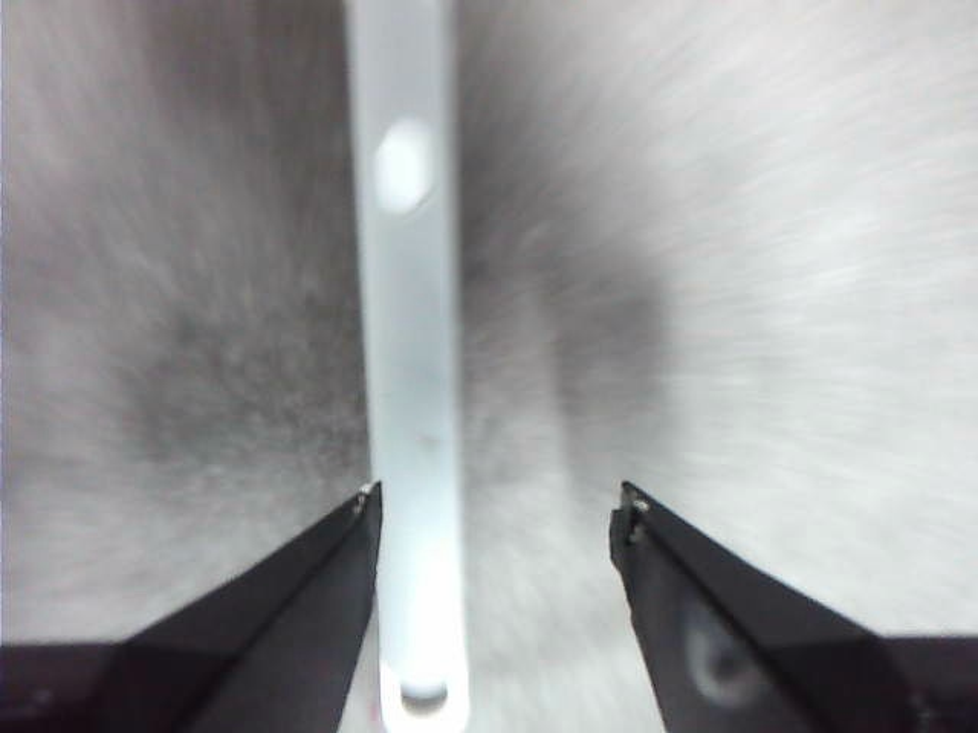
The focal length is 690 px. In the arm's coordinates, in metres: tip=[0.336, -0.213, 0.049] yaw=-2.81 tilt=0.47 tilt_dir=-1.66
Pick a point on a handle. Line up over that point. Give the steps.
Handle: at (410, 382)
Spot straight below the gripper: (470, 506)
Offset right in the picture ≈ -0.016 m
Offset up in the picture ≈ 0.029 m
Picture right, in the arm's axes = (cos(yaw), sin(yaw)) = (cos(-2.81), sin(-2.81)) = (-0.946, -0.326)
Picture up, in the arm's axes = (-sin(yaw), cos(yaw)) = (0.326, -0.946)
Move = offset right × picture right + offset up × picture up = -0.016 × (-0.946, -0.326) + 0.029 × (0.326, -0.946) = (0.025, -0.022) m
Goal = tip + move = (0.336, -0.213) + (0.025, -0.022) = (0.361, -0.235) m
Distance to move = √(0.025² + (-0.022)²) = 0.033 m
Lined up already (within 0.02 m)? 0.033 ≥ 0.02, so no
